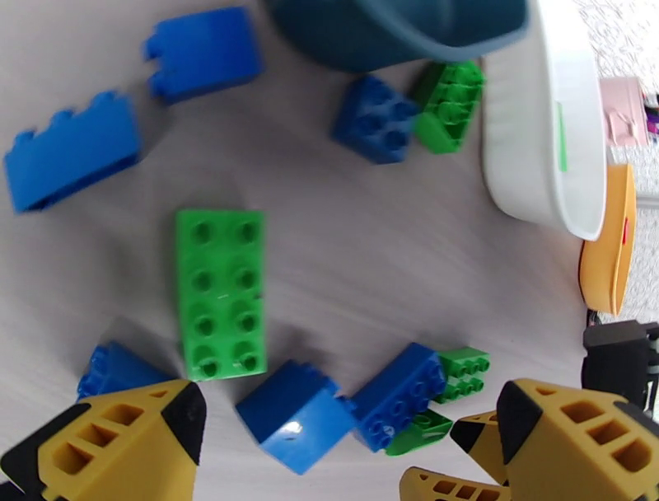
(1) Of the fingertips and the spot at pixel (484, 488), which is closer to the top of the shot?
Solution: The fingertips.
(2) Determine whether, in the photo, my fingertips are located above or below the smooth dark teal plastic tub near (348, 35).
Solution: Below.
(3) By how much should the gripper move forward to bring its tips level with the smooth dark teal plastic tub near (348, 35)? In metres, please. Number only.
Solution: 0.077
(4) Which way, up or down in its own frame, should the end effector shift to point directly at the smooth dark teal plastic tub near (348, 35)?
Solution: up
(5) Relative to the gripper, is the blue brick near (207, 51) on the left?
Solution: Yes.
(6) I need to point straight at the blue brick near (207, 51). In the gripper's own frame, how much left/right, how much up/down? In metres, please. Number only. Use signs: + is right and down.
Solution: (-0.050, -0.099)
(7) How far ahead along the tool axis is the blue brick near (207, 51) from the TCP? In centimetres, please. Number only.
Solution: 6.8
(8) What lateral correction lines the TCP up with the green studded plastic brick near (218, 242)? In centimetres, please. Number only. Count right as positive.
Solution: -4.3
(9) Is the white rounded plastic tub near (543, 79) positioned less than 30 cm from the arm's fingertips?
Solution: Yes.
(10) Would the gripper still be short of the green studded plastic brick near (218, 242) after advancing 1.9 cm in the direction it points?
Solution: Yes.
